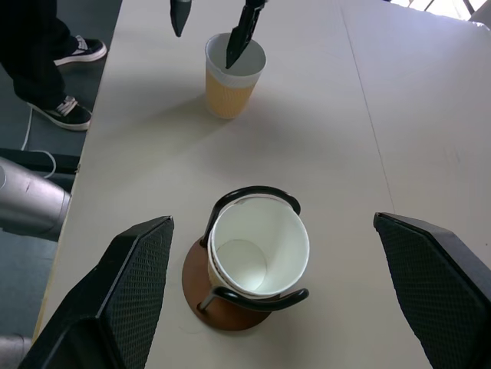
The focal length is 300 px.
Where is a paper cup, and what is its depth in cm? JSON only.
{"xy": [229, 86], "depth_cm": 34.0}
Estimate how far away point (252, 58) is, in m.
0.360
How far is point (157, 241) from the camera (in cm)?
8.9
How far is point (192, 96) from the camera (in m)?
0.404
